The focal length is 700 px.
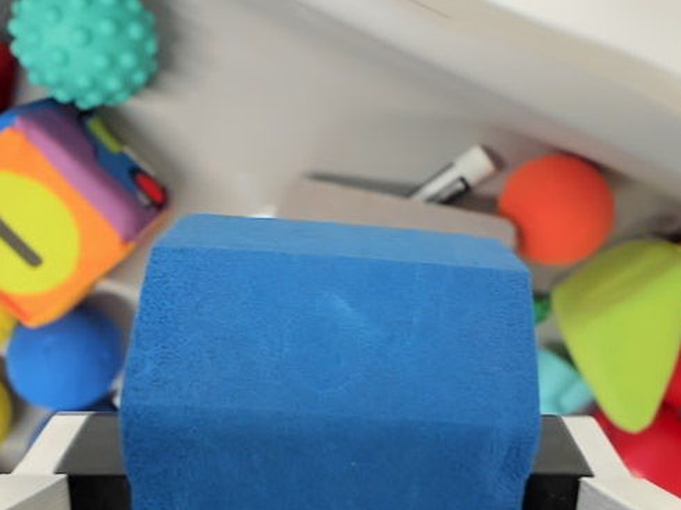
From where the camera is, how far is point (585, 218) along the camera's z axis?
0.361 m

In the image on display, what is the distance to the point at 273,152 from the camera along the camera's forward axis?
16.04 inches

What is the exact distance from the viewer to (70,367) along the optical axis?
1.278 ft

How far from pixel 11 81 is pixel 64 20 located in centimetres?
7.6

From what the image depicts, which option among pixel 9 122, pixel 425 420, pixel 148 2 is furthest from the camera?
pixel 148 2

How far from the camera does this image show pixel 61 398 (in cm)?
39.3

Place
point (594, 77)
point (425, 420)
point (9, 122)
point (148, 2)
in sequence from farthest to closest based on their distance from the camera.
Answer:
1. point (148, 2)
2. point (9, 122)
3. point (594, 77)
4. point (425, 420)

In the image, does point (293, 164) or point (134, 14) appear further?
point (293, 164)

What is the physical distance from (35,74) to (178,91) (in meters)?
0.075

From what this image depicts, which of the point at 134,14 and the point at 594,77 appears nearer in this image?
the point at 594,77

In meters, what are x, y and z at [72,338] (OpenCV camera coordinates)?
(-0.147, 0.046, 0.391)

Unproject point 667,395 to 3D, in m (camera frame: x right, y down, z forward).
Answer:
(0.188, 0.081, 0.404)

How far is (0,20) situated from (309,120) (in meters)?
0.171

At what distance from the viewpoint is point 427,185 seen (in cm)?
39.9

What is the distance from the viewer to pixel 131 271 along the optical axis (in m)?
0.431

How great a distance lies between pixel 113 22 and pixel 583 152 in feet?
0.786

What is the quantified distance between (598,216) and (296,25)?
0.191 meters

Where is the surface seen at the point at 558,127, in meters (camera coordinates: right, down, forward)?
(0.095, -0.056, 0.305)

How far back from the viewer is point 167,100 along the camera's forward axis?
1.315 feet

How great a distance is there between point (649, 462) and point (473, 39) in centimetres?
25.9

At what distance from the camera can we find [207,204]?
0.418 meters

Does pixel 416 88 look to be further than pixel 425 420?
Yes

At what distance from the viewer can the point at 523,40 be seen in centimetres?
38.6
